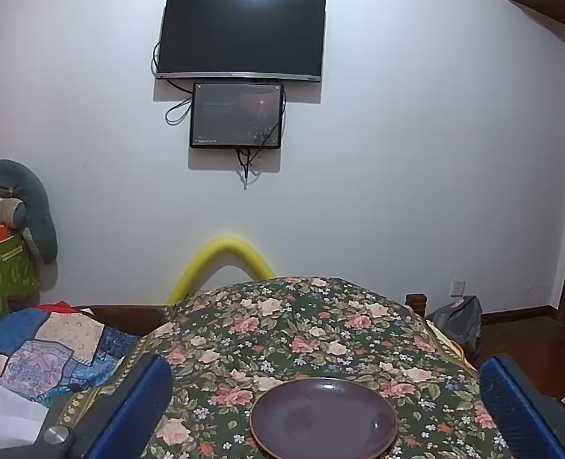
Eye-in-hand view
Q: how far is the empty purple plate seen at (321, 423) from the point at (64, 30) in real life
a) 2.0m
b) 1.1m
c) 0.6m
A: a
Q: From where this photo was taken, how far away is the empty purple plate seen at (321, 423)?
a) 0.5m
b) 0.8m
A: a
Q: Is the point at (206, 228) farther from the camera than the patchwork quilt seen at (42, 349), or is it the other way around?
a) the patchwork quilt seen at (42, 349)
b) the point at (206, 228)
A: b
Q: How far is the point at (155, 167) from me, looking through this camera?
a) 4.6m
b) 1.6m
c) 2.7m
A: b
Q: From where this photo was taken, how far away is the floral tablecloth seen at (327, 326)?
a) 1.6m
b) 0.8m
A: b
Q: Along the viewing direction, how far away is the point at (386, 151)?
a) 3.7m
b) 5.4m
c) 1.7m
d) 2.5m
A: c
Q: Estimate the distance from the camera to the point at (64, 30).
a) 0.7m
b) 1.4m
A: b
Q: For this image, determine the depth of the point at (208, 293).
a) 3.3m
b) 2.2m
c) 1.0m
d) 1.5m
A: c
